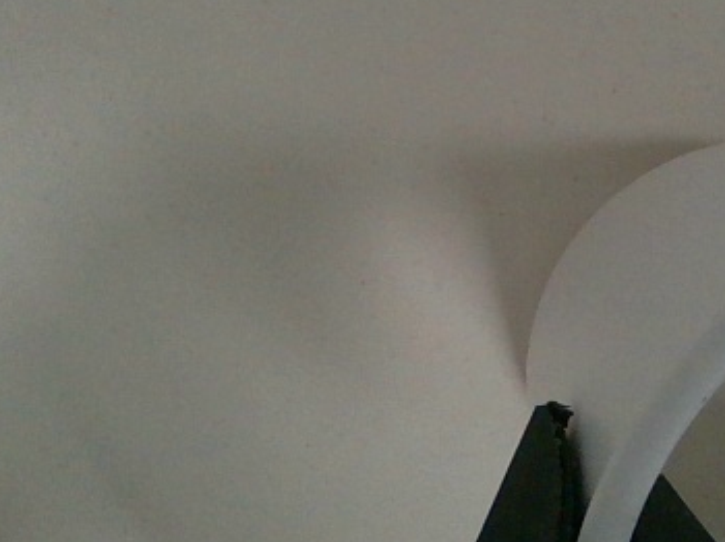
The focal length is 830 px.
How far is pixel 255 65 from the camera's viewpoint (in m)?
0.16

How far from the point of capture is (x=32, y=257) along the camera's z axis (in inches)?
6.72

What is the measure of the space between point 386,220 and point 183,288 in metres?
0.04

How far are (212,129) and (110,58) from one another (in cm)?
2.3

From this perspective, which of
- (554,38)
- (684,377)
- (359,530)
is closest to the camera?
(684,377)

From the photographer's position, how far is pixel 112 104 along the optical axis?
0.536ft

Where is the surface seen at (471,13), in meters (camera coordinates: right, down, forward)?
(0.020, -0.048, 0.150)

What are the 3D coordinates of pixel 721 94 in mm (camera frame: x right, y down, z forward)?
(67, -33, 145)

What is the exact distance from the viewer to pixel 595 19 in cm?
14.7

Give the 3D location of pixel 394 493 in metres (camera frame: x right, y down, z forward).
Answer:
(0.007, 0.044, 0.168)

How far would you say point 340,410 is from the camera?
16.7cm

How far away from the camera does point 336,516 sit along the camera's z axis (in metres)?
0.17

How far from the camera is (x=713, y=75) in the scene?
145 millimetres

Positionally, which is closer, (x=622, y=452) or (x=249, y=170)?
(x=622, y=452)

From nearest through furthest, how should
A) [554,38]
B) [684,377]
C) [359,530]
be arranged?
[684,377]
[554,38]
[359,530]

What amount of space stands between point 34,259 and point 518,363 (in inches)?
3.79

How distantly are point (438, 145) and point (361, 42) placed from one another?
24 mm

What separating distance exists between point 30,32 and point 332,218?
0.219ft

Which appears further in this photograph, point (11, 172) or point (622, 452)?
point (11, 172)

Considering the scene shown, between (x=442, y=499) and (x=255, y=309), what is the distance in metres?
0.05

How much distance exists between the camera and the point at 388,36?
153 mm

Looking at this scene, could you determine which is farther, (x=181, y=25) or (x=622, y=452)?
(x=181, y=25)

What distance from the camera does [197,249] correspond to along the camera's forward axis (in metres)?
0.17
